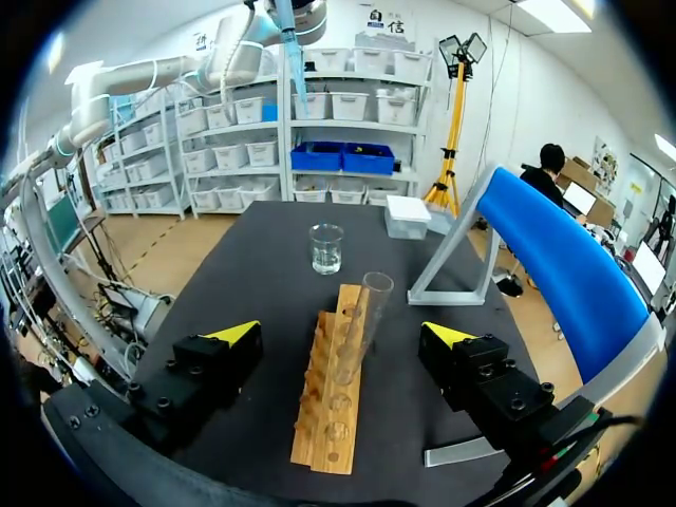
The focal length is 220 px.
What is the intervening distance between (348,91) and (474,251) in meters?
1.92

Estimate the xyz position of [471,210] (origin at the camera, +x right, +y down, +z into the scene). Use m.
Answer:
(0.180, -0.050, 0.272)

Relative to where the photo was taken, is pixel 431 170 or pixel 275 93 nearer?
pixel 275 93

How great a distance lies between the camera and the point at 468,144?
195.2 centimetres

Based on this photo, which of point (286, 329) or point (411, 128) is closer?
point (286, 329)

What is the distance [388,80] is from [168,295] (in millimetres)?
2342

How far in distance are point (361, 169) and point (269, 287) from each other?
150.9 centimetres

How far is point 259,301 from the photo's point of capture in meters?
0.38

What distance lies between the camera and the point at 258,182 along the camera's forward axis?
6.990 feet

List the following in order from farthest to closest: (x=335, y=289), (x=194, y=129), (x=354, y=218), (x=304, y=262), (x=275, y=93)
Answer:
(x=275, y=93), (x=194, y=129), (x=354, y=218), (x=304, y=262), (x=335, y=289)

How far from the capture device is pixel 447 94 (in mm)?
1683

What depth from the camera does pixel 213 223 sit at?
2074mm

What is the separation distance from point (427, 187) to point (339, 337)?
2.38 meters

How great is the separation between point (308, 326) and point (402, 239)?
0.34 meters

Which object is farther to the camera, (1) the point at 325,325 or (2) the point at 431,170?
(2) the point at 431,170

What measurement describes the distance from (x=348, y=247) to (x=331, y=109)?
5.316 ft

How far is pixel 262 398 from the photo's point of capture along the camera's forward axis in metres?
0.23

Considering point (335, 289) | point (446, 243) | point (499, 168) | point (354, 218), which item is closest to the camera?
point (499, 168)

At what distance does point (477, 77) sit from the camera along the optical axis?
149.3cm

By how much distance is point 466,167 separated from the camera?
2105 millimetres

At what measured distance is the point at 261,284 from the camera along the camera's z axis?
41.5cm

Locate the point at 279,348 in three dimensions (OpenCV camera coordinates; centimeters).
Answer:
(-9.6, 15.5, 30.6)

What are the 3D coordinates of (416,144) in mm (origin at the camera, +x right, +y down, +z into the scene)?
(739, -1019, 1976)
